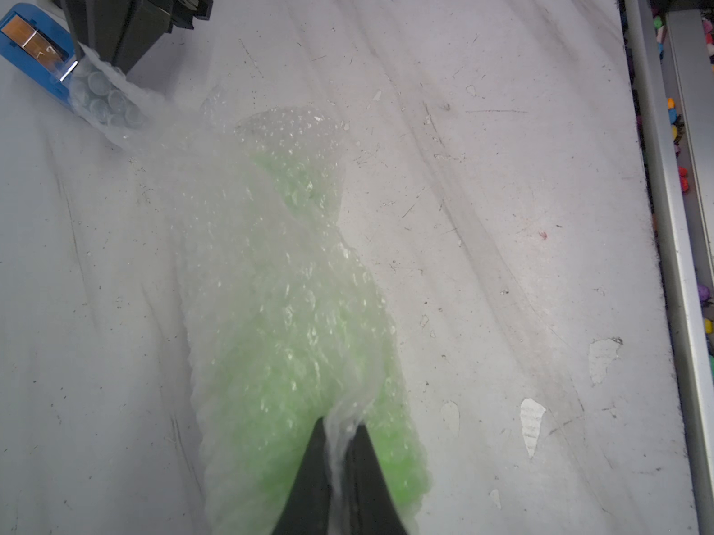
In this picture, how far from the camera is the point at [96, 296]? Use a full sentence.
The camera is separated from the point at [96, 296] by 9.6 in.

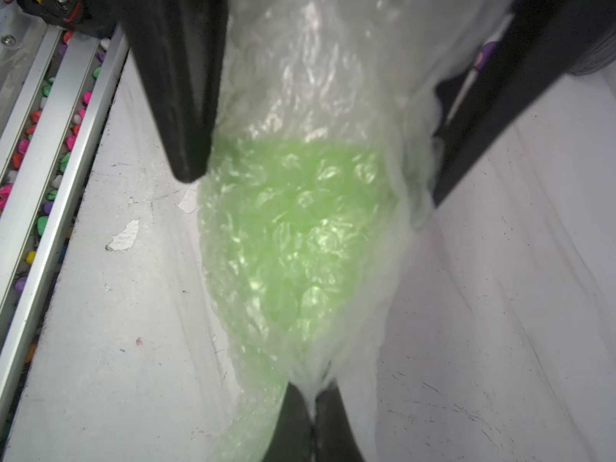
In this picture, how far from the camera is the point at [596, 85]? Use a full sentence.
The camera is separated from the point at [596, 85] by 15.5 in.

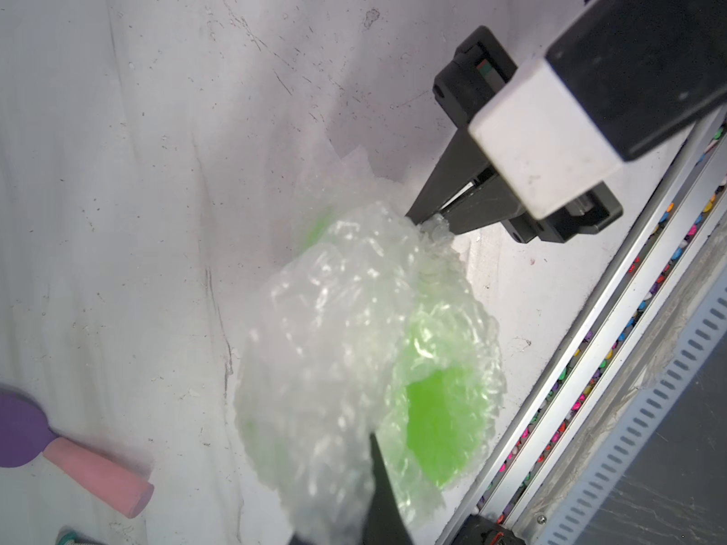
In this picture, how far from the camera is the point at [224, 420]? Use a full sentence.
The camera is separated from the point at [224, 420] by 11.3 in.

